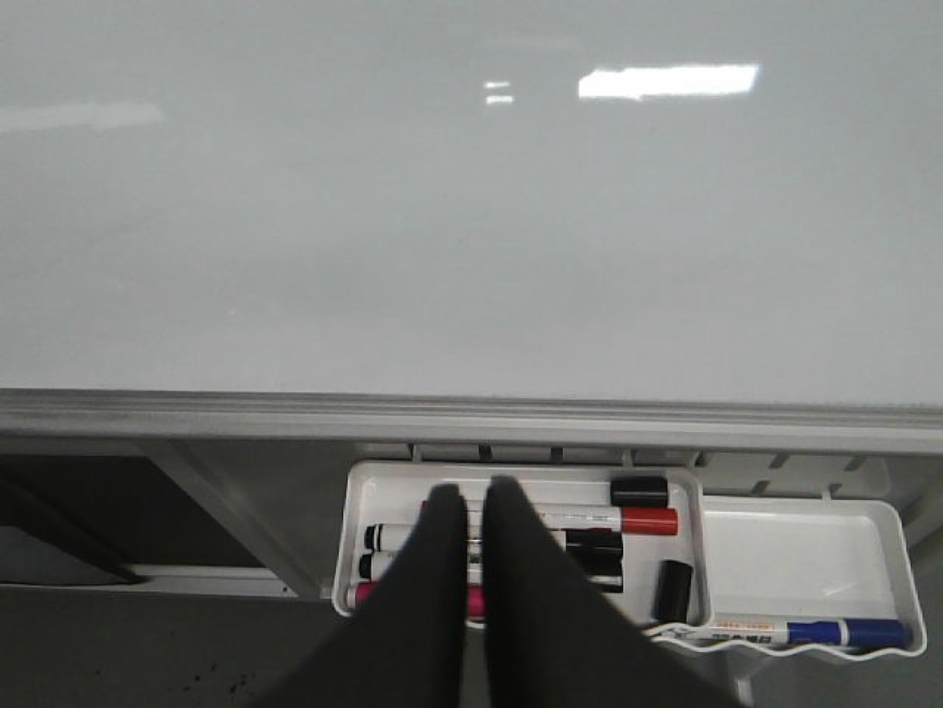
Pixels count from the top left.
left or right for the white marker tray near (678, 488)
From what I can see, right.
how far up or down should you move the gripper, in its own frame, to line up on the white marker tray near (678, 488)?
You'd move 15.2 cm down.
